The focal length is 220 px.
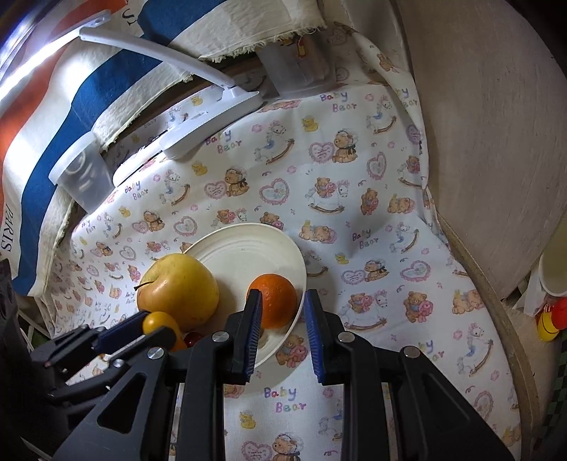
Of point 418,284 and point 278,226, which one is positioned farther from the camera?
point 278,226

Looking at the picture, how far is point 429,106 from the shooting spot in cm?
16.1

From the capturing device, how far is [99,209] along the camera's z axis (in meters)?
0.237

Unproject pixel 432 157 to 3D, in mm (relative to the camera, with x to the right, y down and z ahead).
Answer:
(174, -96, 198)

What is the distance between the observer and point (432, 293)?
0.573ft

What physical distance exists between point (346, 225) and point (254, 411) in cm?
22.3

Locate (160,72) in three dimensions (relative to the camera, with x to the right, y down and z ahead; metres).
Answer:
(-0.183, -0.248, 0.211)

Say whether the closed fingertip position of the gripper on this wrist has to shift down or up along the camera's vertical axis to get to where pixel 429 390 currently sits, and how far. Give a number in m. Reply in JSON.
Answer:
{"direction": "down", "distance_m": 0.016}

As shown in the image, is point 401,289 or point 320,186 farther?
point 320,186

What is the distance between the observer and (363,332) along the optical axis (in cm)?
17.9

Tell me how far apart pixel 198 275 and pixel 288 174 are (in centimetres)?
14.9

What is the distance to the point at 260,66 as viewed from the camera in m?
0.240

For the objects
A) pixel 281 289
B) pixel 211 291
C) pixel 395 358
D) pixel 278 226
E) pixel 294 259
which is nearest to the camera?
pixel 395 358

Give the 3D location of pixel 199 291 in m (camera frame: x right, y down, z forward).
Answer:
(-0.080, 0.049, 0.191)

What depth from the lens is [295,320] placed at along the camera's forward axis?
17.1cm

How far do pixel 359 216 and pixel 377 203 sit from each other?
0.108 ft

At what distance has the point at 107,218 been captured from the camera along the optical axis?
24.2 cm

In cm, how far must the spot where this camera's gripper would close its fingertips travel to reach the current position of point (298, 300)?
6.0

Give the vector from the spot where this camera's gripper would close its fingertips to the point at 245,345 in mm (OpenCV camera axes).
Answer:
(-16, 5, -53)

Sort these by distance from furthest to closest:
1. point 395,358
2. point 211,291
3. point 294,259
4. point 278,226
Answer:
point 278,226
point 294,259
point 211,291
point 395,358

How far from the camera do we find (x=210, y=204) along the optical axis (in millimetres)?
262

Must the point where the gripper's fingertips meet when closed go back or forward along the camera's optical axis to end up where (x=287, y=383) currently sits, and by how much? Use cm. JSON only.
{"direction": "forward", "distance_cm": 2.9}

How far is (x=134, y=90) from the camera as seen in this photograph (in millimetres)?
199

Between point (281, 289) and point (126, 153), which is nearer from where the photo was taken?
point (281, 289)

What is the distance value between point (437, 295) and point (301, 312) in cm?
13.7

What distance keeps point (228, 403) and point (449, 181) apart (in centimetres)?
32.4

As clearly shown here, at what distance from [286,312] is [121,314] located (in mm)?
313
